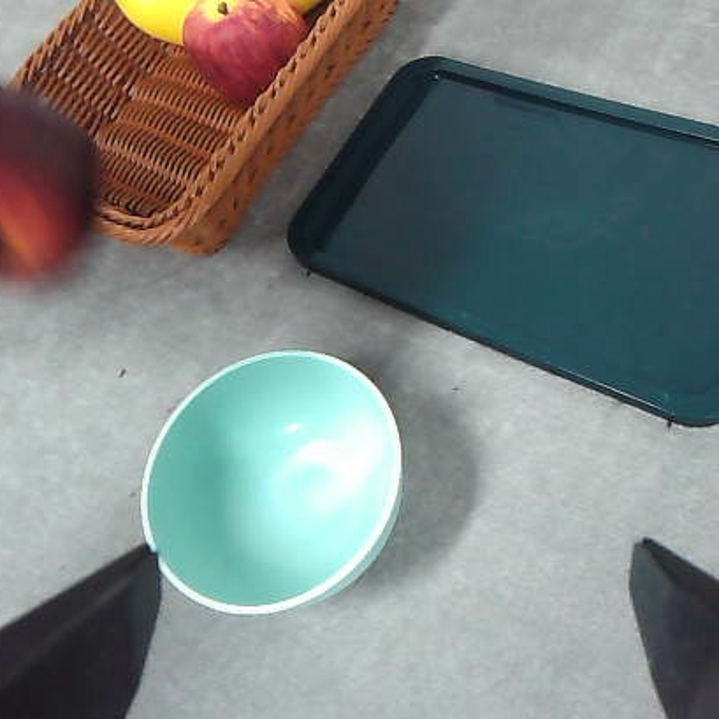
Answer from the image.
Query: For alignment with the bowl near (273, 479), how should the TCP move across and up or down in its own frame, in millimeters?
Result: Move 63 millimeters left and 122 millimeters down.
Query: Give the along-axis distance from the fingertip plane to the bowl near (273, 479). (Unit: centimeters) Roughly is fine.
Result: Approximately 25 centimeters.
